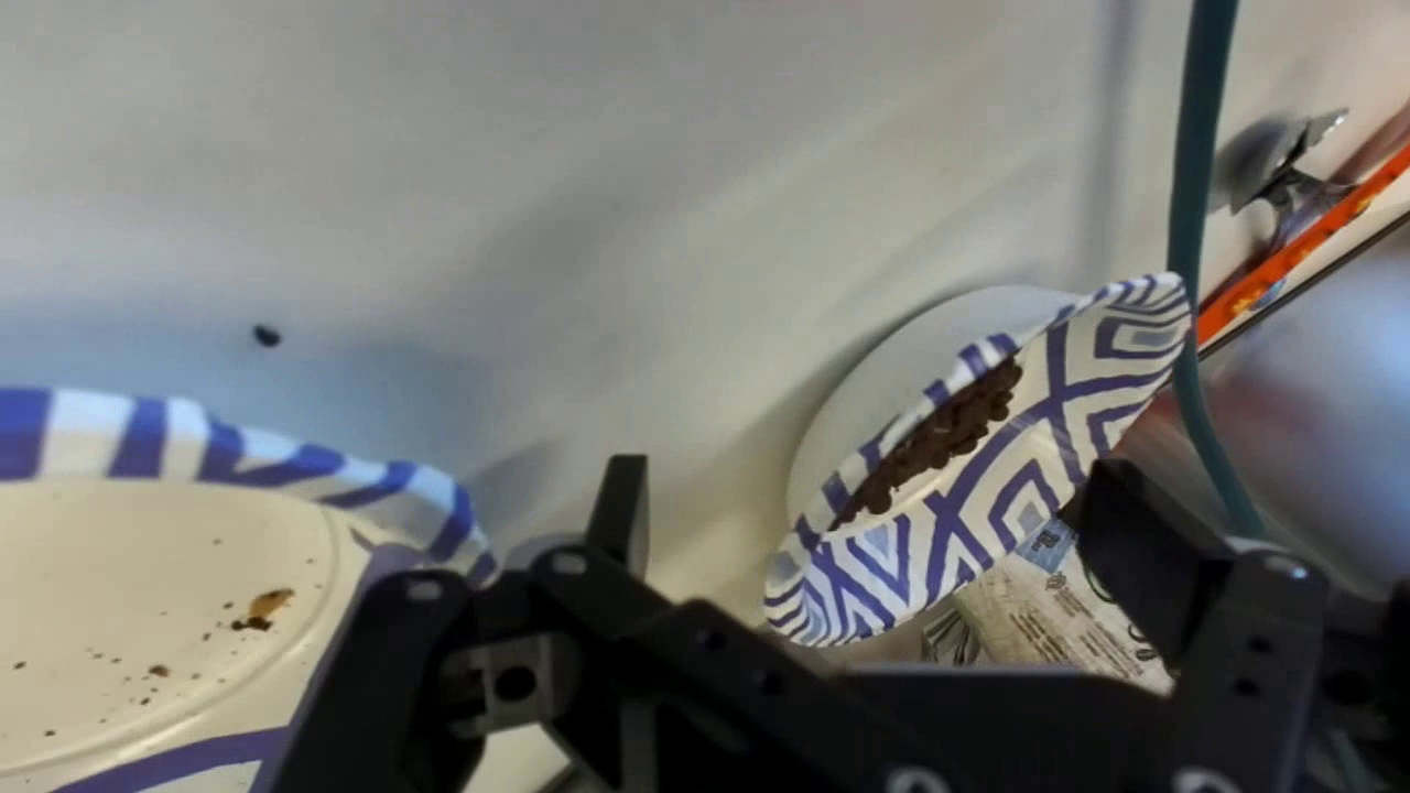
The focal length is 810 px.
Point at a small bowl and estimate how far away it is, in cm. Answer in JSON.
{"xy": [859, 574], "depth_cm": 27.8}
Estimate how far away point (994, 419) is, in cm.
28.1
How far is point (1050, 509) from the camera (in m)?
0.29
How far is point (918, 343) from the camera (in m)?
0.20
